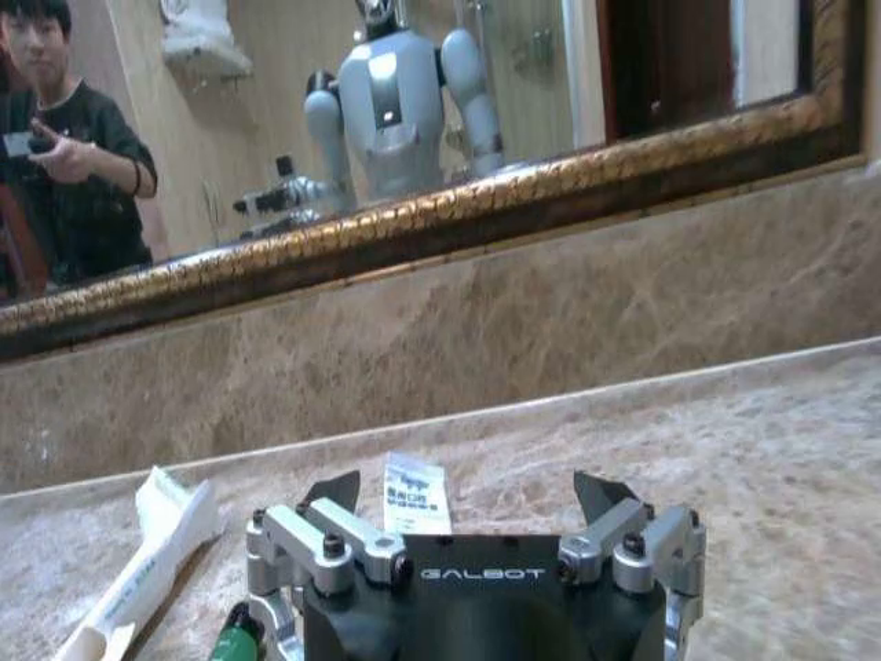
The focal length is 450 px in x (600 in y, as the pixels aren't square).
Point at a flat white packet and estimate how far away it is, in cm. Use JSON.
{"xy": [416, 496], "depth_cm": 34.7}
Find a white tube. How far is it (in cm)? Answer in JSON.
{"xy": [142, 559], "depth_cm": 31.9}
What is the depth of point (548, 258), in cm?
43.5
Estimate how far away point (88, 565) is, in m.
0.399
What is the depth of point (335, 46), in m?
2.585
